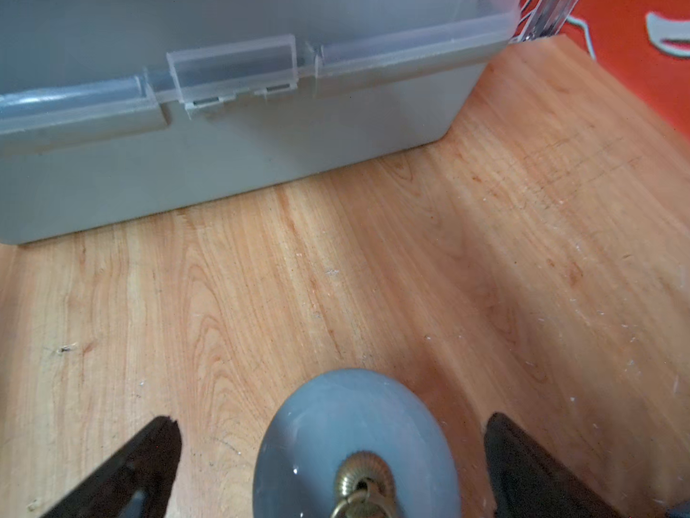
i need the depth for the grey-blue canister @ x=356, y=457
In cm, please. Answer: Approximately 11.3 centimeters
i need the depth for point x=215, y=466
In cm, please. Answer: Approximately 19.3 centimeters
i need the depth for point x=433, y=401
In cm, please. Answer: Approximately 22.4 centimeters
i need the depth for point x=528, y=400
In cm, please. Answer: Approximately 23.1 centimeters
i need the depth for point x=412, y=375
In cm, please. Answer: Approximately 23.0 centimeters
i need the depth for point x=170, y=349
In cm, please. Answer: Approximately 22.0 centimeters
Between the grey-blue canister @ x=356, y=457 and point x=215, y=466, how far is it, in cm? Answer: Approximately 12.7 centimeters
